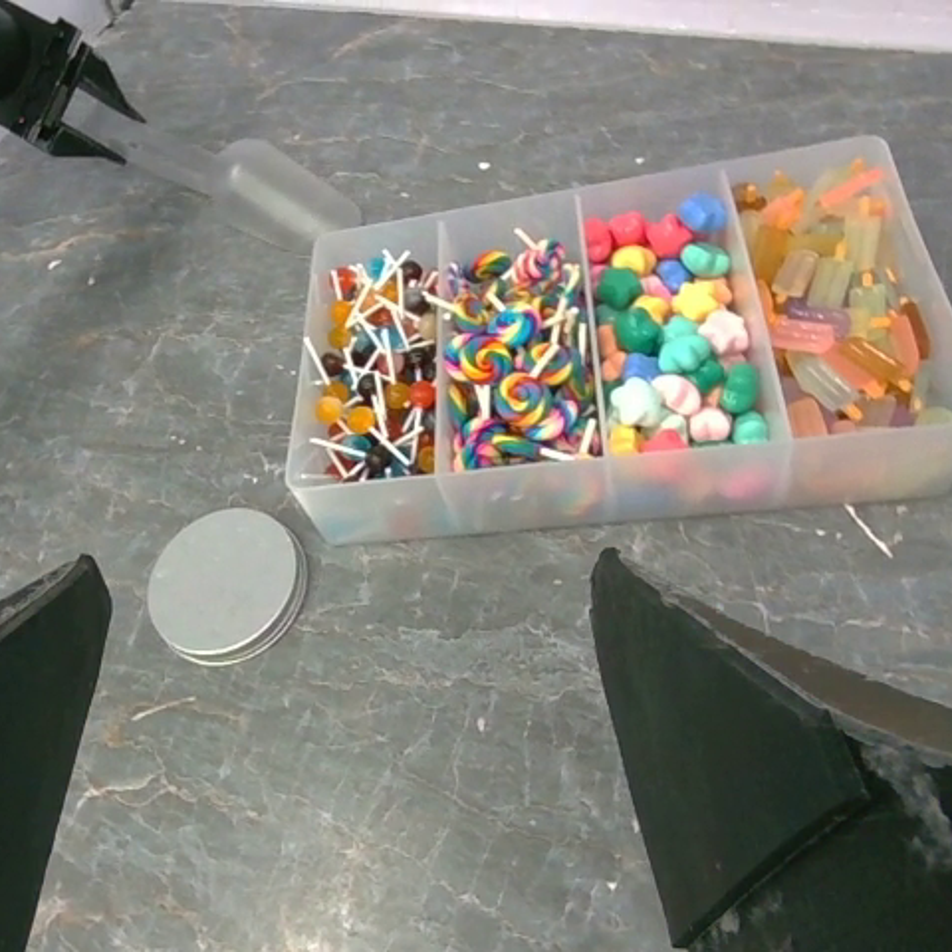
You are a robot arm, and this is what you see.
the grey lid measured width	8.2 centimetres
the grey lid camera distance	43.6 centimetres
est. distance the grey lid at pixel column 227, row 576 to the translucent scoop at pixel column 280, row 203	28.3 centimetres
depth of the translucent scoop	58.8 centimetres
